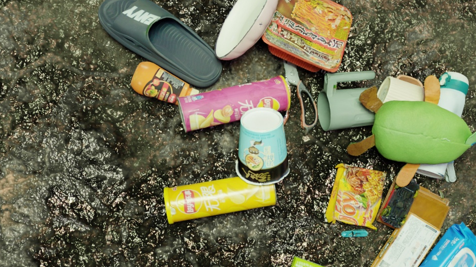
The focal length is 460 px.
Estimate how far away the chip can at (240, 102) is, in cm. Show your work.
Opposite edges: (180, 114), (290, 91)
Real span across the view: about 21.8 cm
Span in the image = sqrt((290 - 180)^2 + (114 - 91)^2) = 112 px
Distance from the camera = focal length * real span / span in the image = 460 * 21.8 / 112 = 89.5 cm
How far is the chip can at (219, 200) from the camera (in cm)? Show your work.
Opposite edges: (164, 206), (275, 186)
Real span across the view: about 22.0 cm
Span in the image = sqrt((275 - 164)^2 + (206 - 186)^2) = 113 px
Distance from the camera = focal length * real span / span in the image = 460 * 22.0 / 113 = 89.6 cm
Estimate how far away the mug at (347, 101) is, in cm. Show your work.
Opposite edges: (346, 72), (346, 128)
Real span across the view: about 11.4 cm
Span in the image = 128 - 72 = 56 px
Distance from the camera = focal length * real span / span in the image = 460 * 11.4 / 56 = 93.6 cm
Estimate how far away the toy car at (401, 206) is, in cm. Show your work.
Opposite edges: (414, 178), (392, 227)
Real span across the view: about 10.9 cm
Span in the image = sqrt((414 - 392)^2 + (227 - 178)^2) = 54 px
Distance from the camera = focal length * real span / span in the image = 460 * 10.9 / 54 = 92.9 cm
